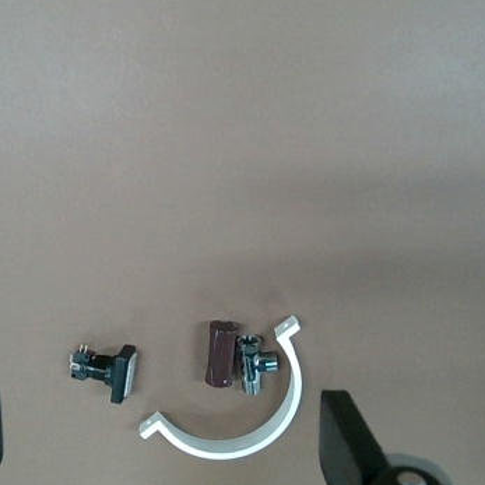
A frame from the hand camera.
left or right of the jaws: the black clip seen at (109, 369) Left.
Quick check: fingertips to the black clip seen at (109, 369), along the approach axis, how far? Roughly 365 millimetres.
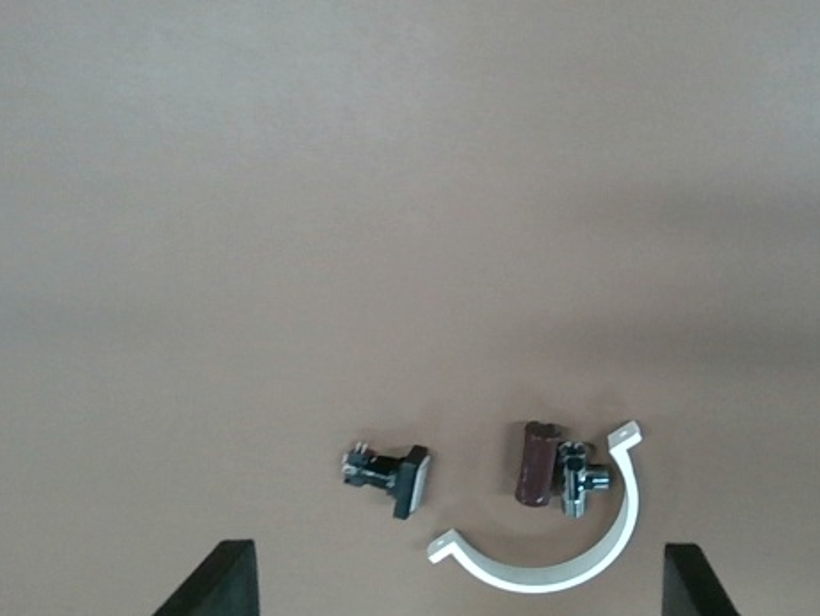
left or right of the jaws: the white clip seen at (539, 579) Right.
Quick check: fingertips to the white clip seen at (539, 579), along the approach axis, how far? Roughly 389 millimetres.
